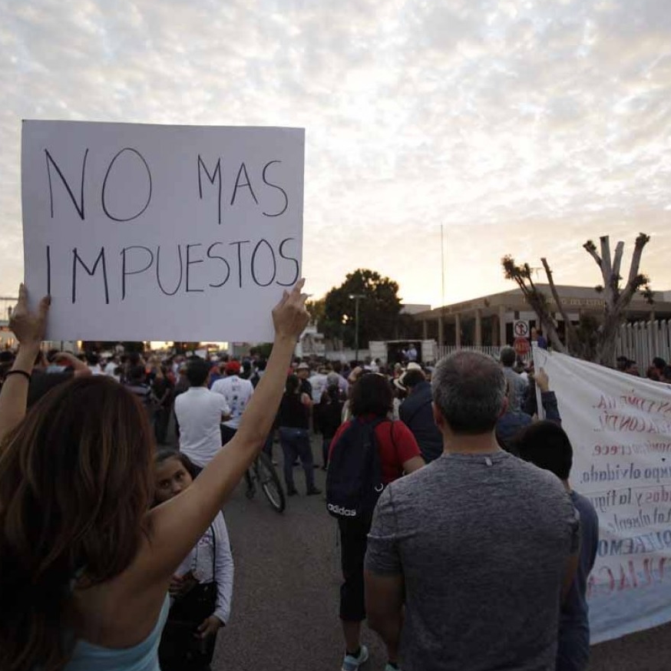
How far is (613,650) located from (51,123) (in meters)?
4.28

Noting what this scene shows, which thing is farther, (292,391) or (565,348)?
(565,348)

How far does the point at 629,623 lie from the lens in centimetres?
388

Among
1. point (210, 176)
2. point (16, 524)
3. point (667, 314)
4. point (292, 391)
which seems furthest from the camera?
point (667, 314)

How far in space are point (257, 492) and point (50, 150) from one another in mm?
7180

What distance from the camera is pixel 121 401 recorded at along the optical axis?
1.31 metres

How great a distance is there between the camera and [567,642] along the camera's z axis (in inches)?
83.8

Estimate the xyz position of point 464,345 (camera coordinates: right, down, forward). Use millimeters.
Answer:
(8840, 704, 38978)

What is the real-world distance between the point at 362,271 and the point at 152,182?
194 ft

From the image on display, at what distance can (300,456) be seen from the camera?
848cm

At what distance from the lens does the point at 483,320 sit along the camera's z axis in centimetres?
4361

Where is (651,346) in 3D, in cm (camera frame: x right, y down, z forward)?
(886, 31, 1602)

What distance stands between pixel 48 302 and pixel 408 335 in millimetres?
53635

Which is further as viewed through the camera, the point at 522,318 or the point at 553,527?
the point at 522,318

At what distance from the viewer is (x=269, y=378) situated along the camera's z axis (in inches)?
60.7

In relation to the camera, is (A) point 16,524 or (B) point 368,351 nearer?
(A) point 16,524

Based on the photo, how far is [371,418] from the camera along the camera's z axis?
12.3 feet

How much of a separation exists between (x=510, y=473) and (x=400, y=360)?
92.5 ft

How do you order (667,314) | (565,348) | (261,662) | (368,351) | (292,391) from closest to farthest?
(261,662), (292,391), (565,348), (667,314), (368,351)

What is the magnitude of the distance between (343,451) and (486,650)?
2.19 metres

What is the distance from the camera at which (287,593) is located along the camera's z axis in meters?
4.77

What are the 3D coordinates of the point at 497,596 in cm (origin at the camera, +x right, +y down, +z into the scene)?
(44, 71, 156)

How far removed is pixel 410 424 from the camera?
457 cm
